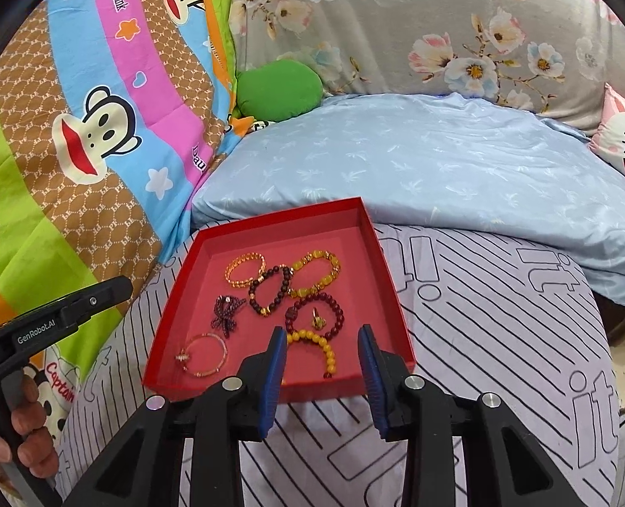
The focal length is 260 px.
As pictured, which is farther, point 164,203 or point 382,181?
point 164,203

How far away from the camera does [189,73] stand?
1.621ft

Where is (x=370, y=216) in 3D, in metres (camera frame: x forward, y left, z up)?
(0.363, -0.083, 0.054)

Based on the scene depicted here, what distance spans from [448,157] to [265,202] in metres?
0.349

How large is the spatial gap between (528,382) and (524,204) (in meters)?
0.269

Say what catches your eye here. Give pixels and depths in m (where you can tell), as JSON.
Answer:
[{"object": "tray", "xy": [380, 257], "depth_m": 0.257}, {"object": "bed", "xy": [489, 324], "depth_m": 0.210}, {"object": "ring", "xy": [319, 322]}, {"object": "pillow", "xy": [426, 156], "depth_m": 0.439}]

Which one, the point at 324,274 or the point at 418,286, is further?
the point at 324,274

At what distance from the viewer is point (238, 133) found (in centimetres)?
73.2

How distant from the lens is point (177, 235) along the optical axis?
46.6cm

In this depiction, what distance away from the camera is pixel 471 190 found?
0.337m

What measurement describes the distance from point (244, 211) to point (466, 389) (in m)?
0.417

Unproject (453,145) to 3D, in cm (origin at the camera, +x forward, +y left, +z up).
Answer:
(47.1, -30.0, 24.1)

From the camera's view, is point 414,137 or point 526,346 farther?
point 414,137

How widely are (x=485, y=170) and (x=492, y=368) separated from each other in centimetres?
35.4

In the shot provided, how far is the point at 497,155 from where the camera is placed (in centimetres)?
41.8

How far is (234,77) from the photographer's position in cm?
78.2

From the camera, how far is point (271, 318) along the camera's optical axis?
0.276m

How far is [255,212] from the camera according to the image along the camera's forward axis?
1.430ft
